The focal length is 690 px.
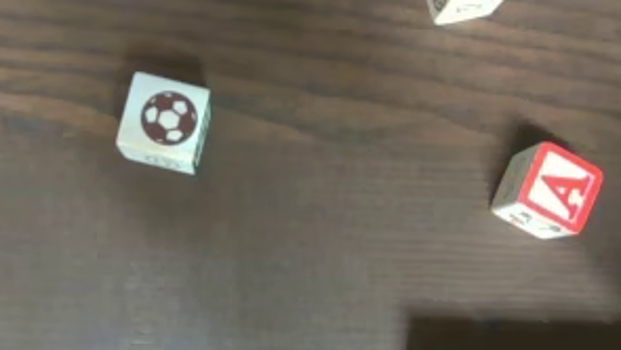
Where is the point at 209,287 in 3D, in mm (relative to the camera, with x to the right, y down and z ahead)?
(-42, 47, 285)

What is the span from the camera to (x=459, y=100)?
31.4 centimetres

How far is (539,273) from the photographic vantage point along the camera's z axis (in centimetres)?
30.4

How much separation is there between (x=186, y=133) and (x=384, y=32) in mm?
108

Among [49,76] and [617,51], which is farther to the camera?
[617,51]

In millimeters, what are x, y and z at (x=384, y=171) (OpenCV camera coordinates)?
(32, -1, 303)

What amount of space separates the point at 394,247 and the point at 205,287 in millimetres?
83

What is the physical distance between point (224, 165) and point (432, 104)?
9.8cm

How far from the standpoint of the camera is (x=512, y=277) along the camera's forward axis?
0.302 metres

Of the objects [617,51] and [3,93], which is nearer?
[3,93]

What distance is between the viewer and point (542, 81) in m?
0.321

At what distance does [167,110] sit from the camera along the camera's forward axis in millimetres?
264

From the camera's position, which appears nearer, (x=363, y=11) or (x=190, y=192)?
(x=190, y=192)

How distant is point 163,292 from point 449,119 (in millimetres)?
147

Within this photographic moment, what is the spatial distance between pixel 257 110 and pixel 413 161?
0.238ft

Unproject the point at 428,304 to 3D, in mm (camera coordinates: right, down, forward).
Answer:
(51, 56, 295)

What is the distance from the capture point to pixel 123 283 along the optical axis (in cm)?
28.1

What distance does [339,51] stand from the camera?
12.24 inches

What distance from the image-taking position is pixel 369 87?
0.310 meters

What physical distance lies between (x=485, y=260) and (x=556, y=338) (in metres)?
0.047

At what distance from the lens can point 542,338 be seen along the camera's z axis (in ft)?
0.981
